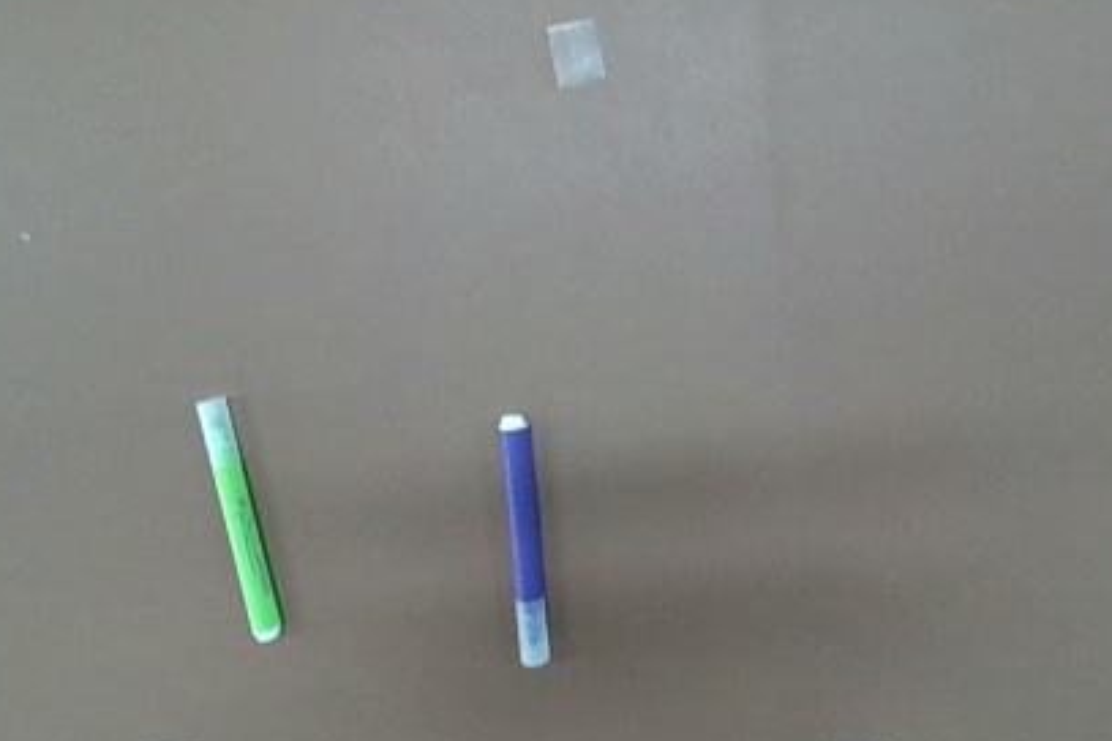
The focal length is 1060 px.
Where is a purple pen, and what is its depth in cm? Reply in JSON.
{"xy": [511, 431], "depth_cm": 54.0}
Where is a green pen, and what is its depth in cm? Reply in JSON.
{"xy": [213, 410], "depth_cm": 55.1}
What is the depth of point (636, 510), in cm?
54.8
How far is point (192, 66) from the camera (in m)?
0.53
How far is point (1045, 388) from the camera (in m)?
0.53
